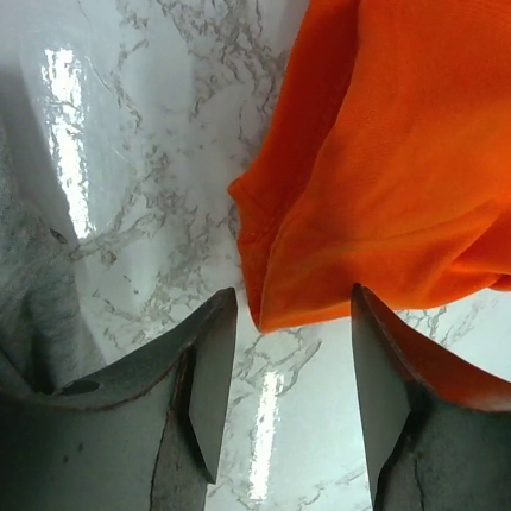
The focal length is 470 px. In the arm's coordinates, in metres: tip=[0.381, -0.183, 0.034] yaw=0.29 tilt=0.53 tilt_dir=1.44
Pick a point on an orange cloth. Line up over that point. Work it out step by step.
Orange cloth: pixel (465, 144)
Going straight down, the gripper lands at: (288, 294)
Error right in the picture: about 0.055 m
Error up in the picture: about 0.047 m
Picture right, in the arm's axes = (cos(yaw), sin(yaw)) = (cos(0.29), sin(0.29)) = (0.958, 0.286)
Picture up, in the arm's axes = (-sin(yaw), cos(yaw)) = (-0.286, 0.958)
Move = error right * picture right + error up * picture up = 0.055 * (0.958, 0.286) + 0.047 * (-0.286, 0.958) = (0.039, 0.061) m
Goal = tip + move = (0.381, -0.183) + (0.039, 0.061) = (0.420, -0.122) m
Length of the move = sqrt(0.039^2 + 0.061^2) = 0.072 m
Lined up already (within 0.02 m)? 0.072 >= 0.02, so no
